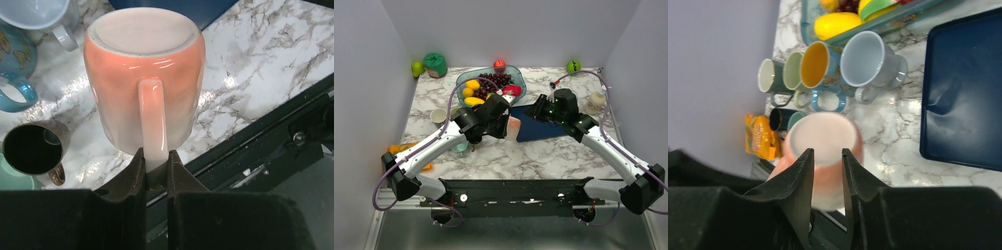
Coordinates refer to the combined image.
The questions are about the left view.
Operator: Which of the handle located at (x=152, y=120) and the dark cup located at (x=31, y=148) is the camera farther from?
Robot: The dark cup.
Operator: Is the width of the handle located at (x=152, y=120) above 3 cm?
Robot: No.
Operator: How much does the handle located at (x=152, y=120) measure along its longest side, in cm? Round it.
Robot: Approx. 5 cm.
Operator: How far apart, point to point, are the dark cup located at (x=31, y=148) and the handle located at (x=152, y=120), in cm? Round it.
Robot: Approx. 25 cm.
